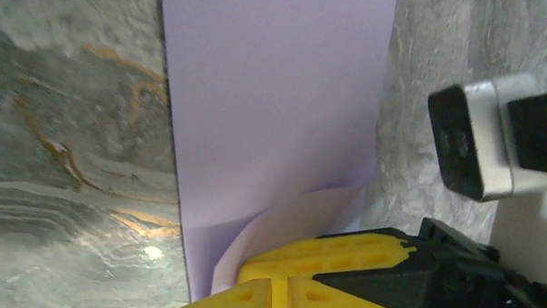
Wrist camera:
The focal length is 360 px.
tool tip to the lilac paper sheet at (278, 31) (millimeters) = 79
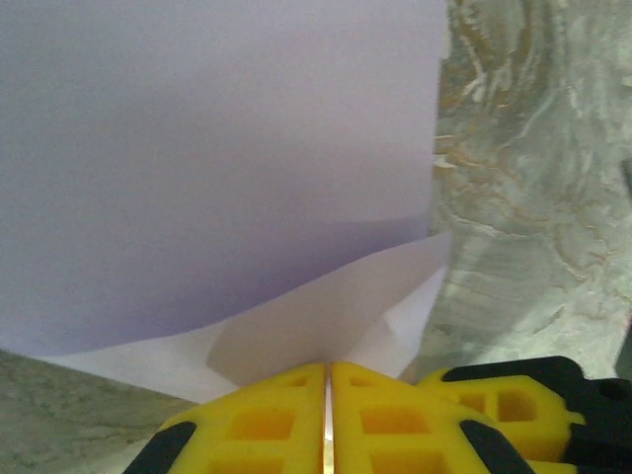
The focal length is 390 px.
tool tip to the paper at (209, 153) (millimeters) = 59
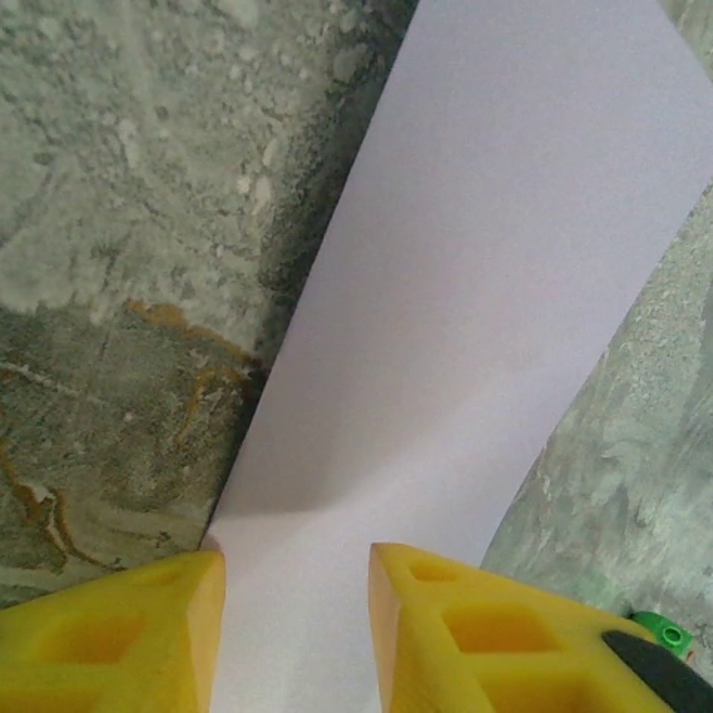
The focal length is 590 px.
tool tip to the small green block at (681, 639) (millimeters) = 344
